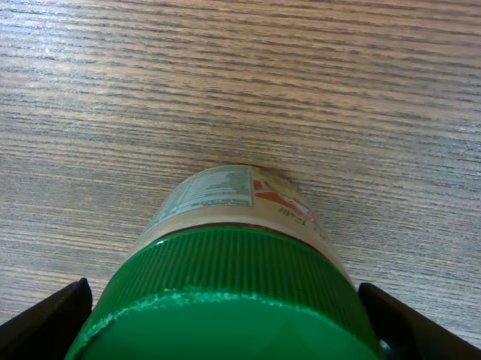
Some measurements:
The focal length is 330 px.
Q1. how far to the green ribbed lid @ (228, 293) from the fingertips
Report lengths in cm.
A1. 4.0 cm

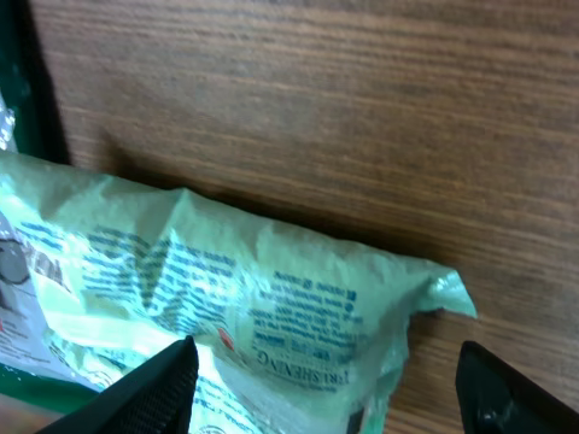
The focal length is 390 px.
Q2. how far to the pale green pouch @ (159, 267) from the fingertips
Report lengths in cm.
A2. 4.5 cm

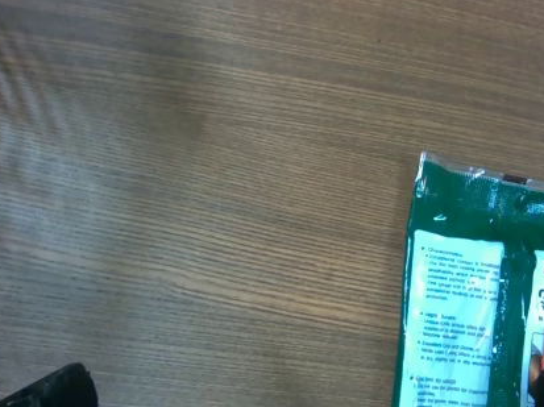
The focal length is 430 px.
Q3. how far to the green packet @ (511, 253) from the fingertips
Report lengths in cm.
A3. 18.4 cm

